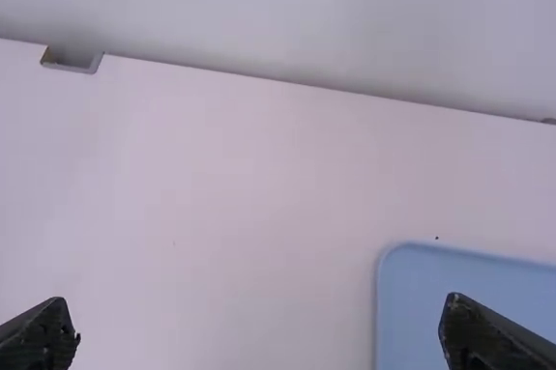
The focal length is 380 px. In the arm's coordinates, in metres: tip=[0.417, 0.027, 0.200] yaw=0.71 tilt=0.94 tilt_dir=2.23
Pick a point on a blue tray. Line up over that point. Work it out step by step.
Blue tray: at (418, 274)
Where the gripper would land: (237, 357)
Offset right in the image ≈ 0.165 m
Offset up in the image ≈ 0.068 m
Image right, in the arm's axes = (cos(yaw), sin(yaw)) = (cos(0.71), sin(0.71)) = (0.758, 0.652)
Image up, in the arm's axes = (-sin(yaw), cos(yaw)) = (-0.652, 0.758)
Move = offset right * image right + offset up * image up = 0.165 * (0.758, 0.652) + 0.068 * (-0.652, 0.758) = (0.081, 0.159) m
Goal = tip + move = (0.417, 0.027) + (0.081, 0.159) = (0.498, 0.186) m
Length of the move = sqrt(0.081^2 + 0.159^2) = 0.178 m
Already lined up (within 0.02 m)? 0.178 >= 0.02, so no
